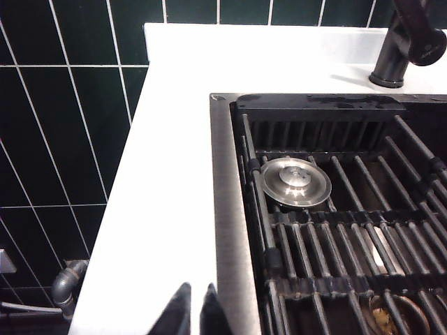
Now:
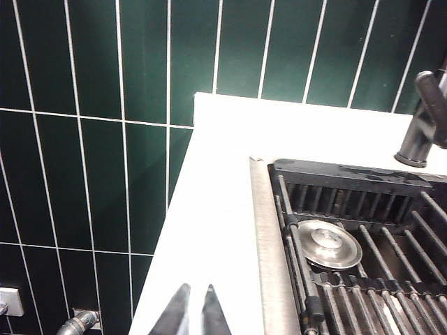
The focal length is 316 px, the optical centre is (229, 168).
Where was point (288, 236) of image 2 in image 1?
[251, 182]
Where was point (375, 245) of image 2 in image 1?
[346, 176]
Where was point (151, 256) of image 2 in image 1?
hidden
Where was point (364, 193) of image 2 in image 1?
[334, 123]
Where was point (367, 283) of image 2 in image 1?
[336, 217]
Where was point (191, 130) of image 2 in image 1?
[146, 69]
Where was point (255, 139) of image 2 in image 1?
[218, 73]
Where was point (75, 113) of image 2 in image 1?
[12, 62]
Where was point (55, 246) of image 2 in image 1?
[30, 205]
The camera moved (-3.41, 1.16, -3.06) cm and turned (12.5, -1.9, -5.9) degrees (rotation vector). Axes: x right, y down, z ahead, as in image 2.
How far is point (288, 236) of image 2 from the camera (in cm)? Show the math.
Match in image 1: (251, 182)
Lens distortion: small
Corrected for the turn = (251, 182) rotated by (-12.5, 1.9, 5.9) degrees = (257, 256)
Disparity in x = 257 - 288 = -31 px
Pixels from centre = 257 - 229 = 28 px
Depth = (focal length * move right - pixels from centre * move ahead) / disparity = (316 * (-3.41) - 28 * (-3.06)) / (-31) = (-1077.56 - (-85.68)) / (-31) = -991.88 / (-31) = 32.0 cm
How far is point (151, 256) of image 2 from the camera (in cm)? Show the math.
Match in image 1: hidden, so can't triangulate
Depth by eye ≈ 68.6 cm
